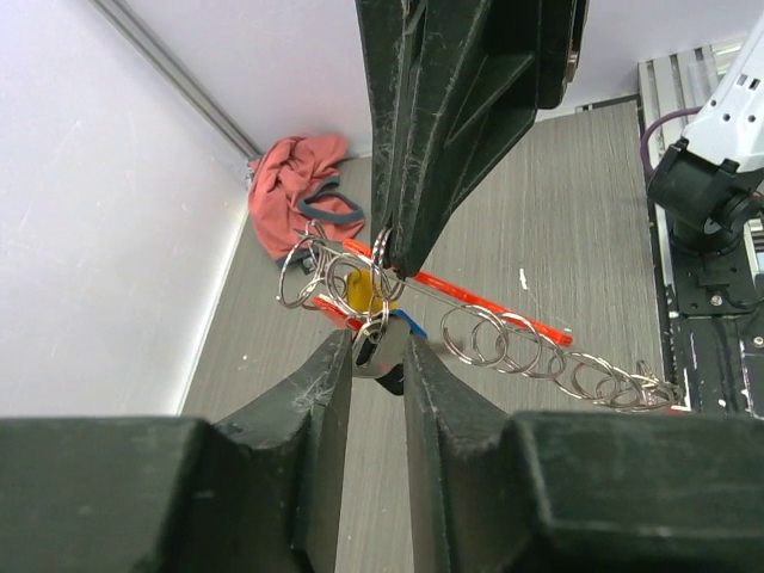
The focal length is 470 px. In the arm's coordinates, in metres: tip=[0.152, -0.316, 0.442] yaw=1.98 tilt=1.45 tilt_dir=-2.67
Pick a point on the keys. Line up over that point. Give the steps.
Keys: pixel (374, 307)
Where the gripper would land: (375, 342)
Offset right in the picture ~ 0.002 m
Offset up in the picture ~ 0.009 m
Picture right, in the arm's axes = (cos(yaw), sin(yaw)) = (cos(1.98), sin(1.98)) = (-0.398, 0.917)
Picture up, in the arm's axes = (-sin(yaw), cos(yaw)) = (-0.917, -0.398)
Move = offset right * picture right + offset up * picture up = 0.002 * (-0.398, 0.917) + 0.009 * (-0.917, -0.398) = (-0.009, -0.002) m
Goal = tip + move = (0.152, -0.316) + (-0.009, -0.002) = (0.143, -0.318) m
Length of the move = sqrt((-0.009)**2 + (-0.002)**2) = 0.009 m
Lined up already (within 0.02 m)? 0.009 < 0.02, so yes
